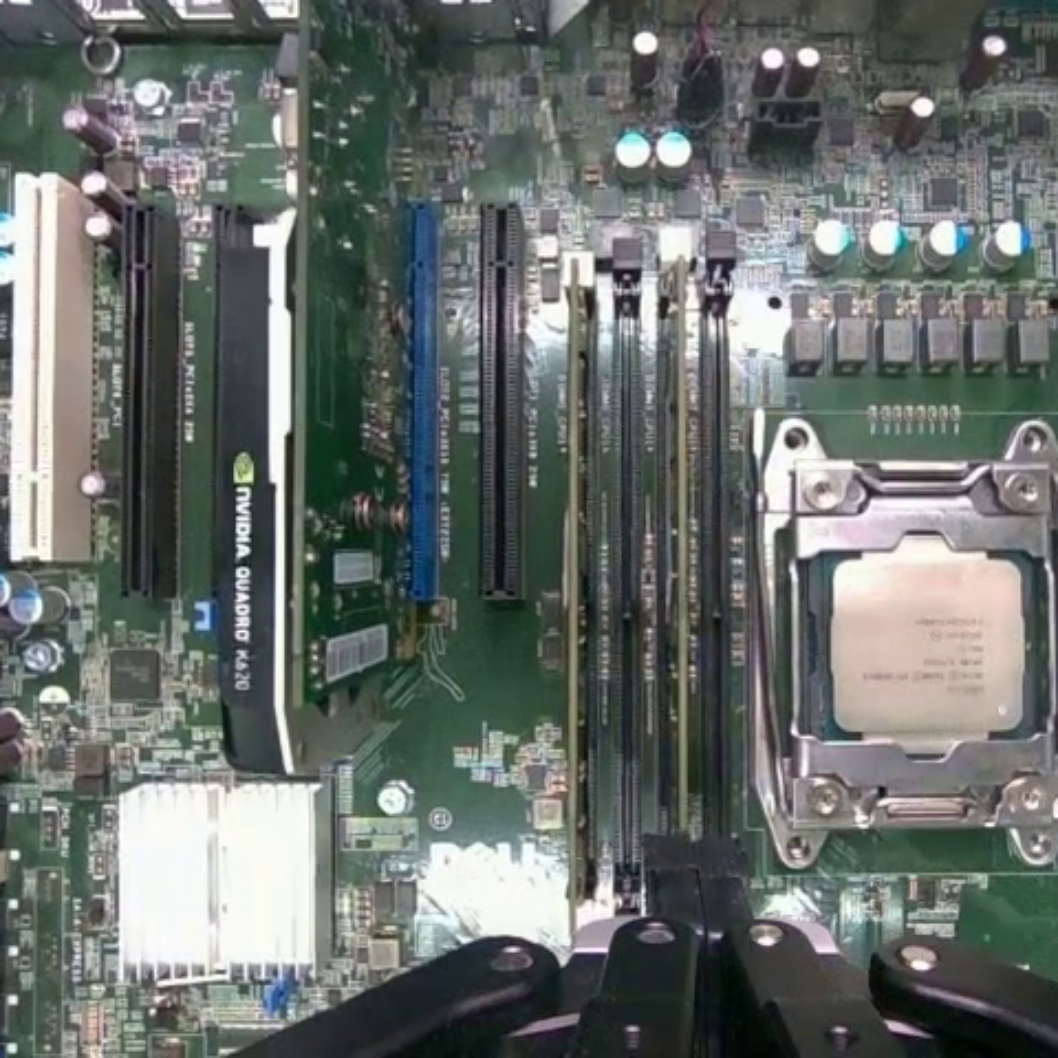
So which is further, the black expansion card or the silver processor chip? The silver processor chip.
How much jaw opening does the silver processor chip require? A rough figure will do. Approximately 2in.
